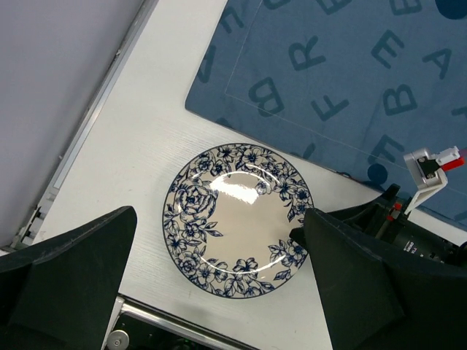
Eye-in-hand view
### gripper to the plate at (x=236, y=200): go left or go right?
Right.

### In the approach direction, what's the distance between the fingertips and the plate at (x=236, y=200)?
6.4 in.

